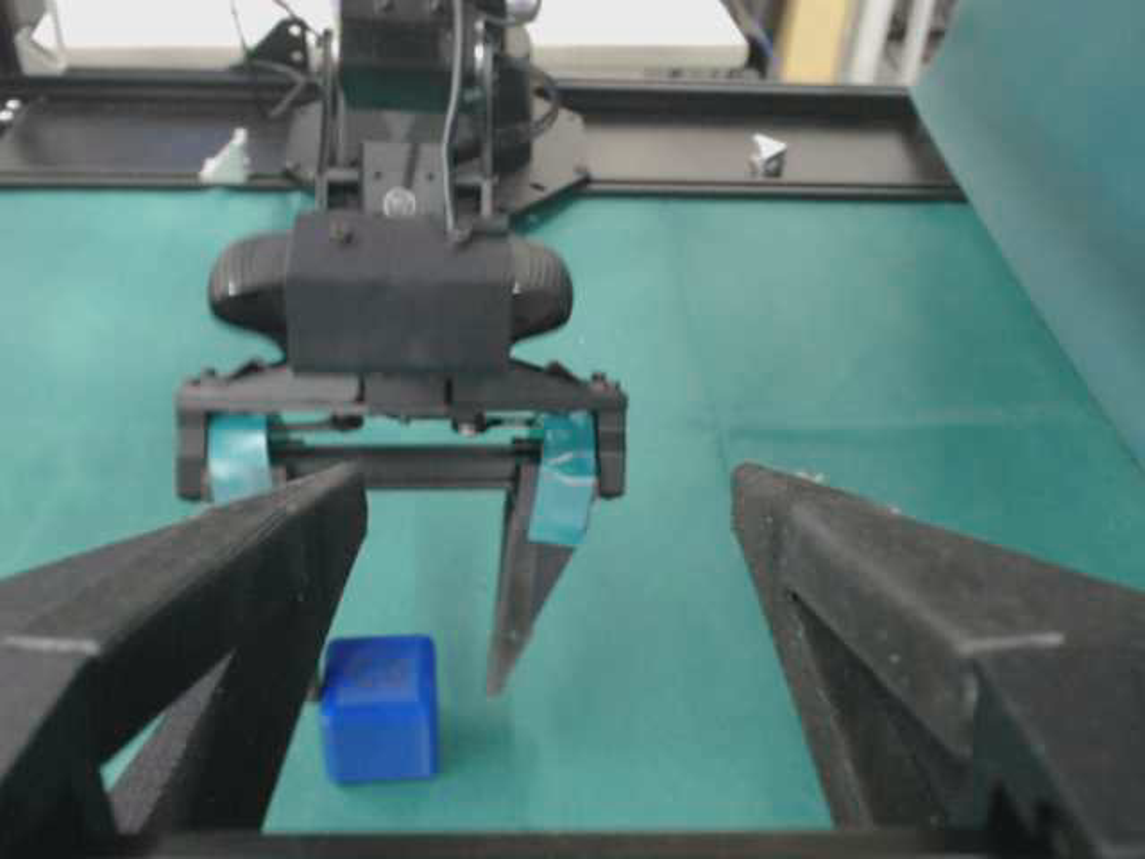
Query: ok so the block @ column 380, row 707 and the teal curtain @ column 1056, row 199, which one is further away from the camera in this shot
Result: The teal curtain is deeper.
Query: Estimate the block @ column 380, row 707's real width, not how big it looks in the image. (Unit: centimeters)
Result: roughly 3.7 centimeters
